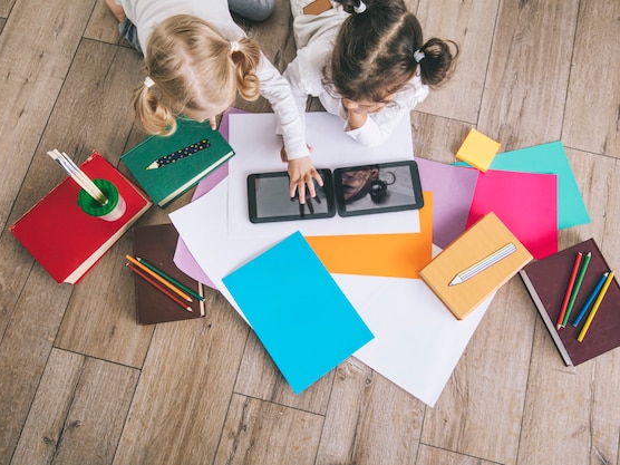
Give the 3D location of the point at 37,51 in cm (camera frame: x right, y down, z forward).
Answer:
(-61, -40, 107)

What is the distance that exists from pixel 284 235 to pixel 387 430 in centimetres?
43

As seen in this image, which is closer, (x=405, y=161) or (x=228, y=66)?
(x=228, y=66)

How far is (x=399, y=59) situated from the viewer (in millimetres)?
732

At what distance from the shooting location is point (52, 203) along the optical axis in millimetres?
926

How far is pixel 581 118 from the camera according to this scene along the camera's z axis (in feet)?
3.46

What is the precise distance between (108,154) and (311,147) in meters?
0.43

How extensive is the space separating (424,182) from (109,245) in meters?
0.65

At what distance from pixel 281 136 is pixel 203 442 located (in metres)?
0.62

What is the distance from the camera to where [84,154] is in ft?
3.33

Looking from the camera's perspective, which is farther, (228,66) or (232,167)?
(232,167)

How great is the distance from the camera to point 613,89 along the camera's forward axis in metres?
1.07

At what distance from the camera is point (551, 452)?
92 centimetres

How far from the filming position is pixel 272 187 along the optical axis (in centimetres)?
95

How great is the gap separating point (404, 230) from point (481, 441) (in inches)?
17.0

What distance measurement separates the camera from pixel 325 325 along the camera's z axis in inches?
36.1

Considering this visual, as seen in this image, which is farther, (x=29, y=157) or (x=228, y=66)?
(x=29, y=157)

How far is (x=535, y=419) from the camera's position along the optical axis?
93 cm

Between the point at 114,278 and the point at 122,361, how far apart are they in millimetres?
165

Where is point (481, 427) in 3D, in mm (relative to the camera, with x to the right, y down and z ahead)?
(331, 378, 925)

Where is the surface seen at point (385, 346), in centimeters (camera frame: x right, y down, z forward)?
(15, 22, 92)
